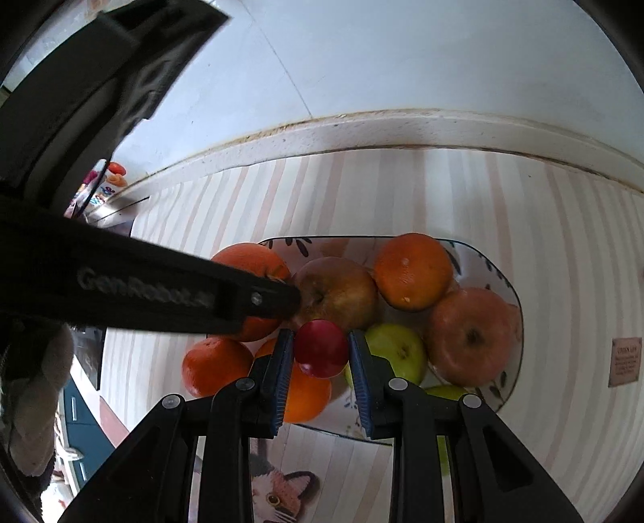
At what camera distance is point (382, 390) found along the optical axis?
0.240 ft

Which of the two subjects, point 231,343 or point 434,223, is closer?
point 231,343

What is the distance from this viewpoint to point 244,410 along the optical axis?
65 millimetres

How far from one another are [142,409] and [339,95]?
49.7 centimetres

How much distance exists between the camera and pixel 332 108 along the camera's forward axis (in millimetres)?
232

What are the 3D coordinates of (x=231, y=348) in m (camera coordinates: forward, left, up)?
(0.172, 0.066, -0.056)

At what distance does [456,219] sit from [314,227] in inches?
5.56

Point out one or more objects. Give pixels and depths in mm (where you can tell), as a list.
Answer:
- smooth red round fruit (322,350): 109 mm
- leaf-patterned plate (477,258): 160 mm
- small brown label (625,362)

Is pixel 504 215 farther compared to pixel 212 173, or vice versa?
pixel 212 173

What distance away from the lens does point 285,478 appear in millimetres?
177

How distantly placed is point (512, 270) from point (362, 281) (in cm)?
14.0

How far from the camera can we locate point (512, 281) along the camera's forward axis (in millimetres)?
166

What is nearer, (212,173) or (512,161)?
(512,161)

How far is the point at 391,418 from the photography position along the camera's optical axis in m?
0.06

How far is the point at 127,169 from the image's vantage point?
1.216 ft

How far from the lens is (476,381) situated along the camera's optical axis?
0.357ft

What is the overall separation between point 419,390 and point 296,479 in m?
0.20

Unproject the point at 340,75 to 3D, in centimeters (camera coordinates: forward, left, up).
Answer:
(18.6, -2.0, 19.3)
